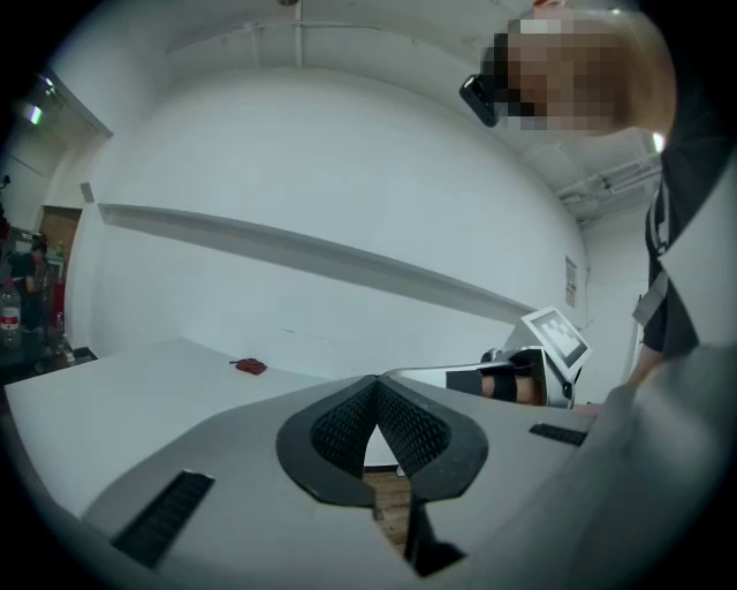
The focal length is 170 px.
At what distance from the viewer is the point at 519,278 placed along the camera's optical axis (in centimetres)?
94.7

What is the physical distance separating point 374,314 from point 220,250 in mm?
874

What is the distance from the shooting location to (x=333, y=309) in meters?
0.848

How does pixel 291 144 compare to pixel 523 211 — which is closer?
pixel 291 144

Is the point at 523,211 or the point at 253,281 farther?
the point at 523,211

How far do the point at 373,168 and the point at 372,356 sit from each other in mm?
959

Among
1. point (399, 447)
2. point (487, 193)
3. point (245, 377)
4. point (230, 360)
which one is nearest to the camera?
point (399, 447)

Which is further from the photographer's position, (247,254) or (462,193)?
(462,193)

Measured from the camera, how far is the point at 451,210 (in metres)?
0.830

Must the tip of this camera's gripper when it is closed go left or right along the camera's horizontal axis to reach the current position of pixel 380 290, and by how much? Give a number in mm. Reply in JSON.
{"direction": "right", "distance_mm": 47}

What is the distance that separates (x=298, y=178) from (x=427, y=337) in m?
1.051

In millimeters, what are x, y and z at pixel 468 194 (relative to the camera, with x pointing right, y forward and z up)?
(577, 862, 588)

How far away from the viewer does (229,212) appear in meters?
0.608

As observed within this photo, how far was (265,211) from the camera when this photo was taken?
645 mm

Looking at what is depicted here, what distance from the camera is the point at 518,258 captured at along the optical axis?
949 millimetres

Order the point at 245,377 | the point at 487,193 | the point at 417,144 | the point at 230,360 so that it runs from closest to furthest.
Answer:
the point at 245,377 → the point at 230,360 → the point at 417,144 → the point at 487,193

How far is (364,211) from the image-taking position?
2.409 ft

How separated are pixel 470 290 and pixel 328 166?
101.6cm

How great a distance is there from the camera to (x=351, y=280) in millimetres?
864

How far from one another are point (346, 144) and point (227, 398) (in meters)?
1.223

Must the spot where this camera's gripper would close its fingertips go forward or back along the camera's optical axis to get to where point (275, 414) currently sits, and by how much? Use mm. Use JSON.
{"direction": "back", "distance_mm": 50}

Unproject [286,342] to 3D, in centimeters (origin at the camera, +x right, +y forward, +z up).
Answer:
(-41.9, 80.3, -24.5)

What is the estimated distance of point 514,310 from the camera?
1103 millimetres

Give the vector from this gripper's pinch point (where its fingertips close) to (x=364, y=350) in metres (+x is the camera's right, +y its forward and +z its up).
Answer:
(-0.037, 0.774, -0.246)

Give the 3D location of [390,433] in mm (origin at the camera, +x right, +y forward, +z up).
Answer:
(13, 88, -85)

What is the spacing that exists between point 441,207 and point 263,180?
0.882 m

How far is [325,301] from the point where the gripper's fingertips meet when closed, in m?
0.765
